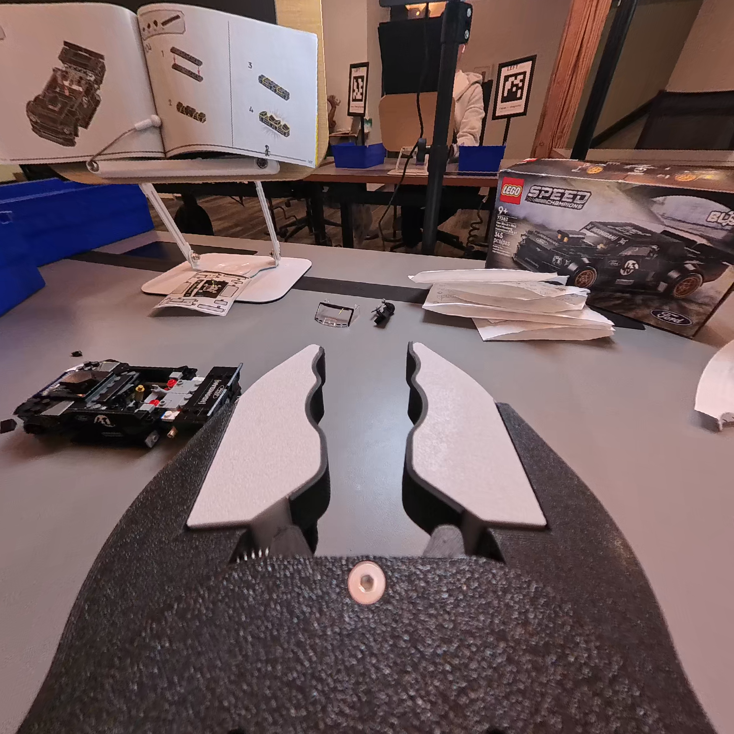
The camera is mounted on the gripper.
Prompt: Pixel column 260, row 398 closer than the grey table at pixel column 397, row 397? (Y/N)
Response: Y.

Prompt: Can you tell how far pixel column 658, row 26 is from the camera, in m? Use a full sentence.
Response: Pixel column 658, row 26 appears at a camera distance of 3.632 m.

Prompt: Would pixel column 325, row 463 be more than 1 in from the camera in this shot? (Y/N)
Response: Y.

